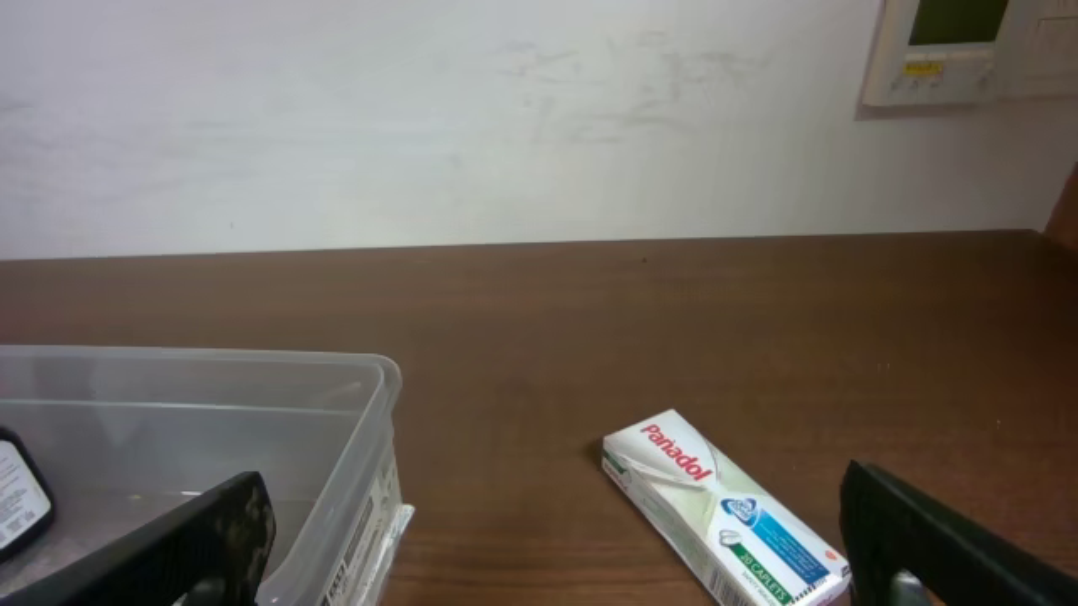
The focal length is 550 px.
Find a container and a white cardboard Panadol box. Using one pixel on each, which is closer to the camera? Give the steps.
Container: at (147, 421), depth: about 28.9 cm
White cardboard Panadol box: at (762, 563), depth: about 23.5 cm
Compare the depths: 23.5 < 28.9
Closer to the camera: white cardboard Panadol box
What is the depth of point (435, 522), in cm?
29.8
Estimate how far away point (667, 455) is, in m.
0.291
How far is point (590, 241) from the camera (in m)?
0.628
